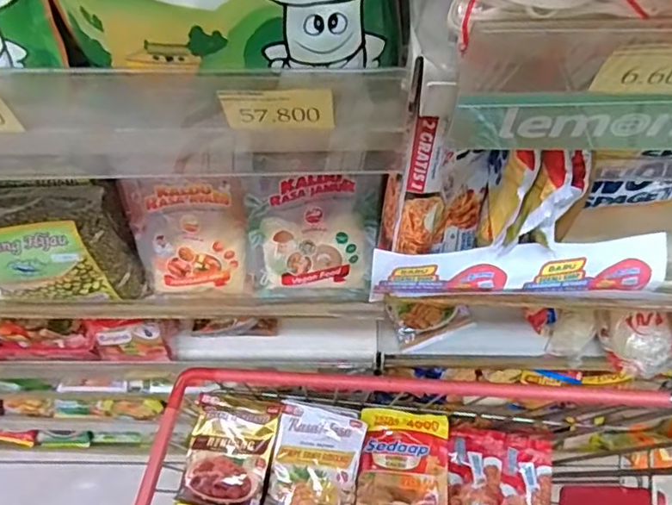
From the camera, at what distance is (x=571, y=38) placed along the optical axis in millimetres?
203

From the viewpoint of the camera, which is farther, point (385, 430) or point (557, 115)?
point (385, 430)

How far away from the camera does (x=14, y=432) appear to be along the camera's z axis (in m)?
1.242

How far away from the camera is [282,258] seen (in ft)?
1.546

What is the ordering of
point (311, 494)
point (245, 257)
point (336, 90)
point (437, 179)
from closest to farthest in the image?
point (336, 90) → point (437, 179) → point (245, 257) → point (311, 494)

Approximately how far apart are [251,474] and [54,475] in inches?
36.23

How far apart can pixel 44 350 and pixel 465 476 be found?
562mm

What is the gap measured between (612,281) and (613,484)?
36.1cm

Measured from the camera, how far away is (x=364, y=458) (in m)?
0.669

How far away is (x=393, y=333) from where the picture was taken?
70.5 centimetres

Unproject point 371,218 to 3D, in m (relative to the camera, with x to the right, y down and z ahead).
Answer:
(0.029, -0.028, 0.455)

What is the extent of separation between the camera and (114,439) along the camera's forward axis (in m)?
1.231

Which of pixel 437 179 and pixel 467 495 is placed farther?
pixel 467 495

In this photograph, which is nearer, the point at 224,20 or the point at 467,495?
the point at 224,20

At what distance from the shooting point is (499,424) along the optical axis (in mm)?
762

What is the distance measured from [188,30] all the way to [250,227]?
0.781ft

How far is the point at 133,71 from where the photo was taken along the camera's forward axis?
25.0 centimetres

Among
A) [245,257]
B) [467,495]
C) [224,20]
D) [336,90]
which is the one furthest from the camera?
[467,495]

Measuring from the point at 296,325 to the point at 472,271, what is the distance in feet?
1.226

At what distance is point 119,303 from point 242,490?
0.287 metres

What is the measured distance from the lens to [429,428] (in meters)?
0.690

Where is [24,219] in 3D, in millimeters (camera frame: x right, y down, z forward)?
(-237, -25, 437)

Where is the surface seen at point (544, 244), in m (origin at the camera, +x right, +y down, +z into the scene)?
(0.141, -0.005, 0.373)
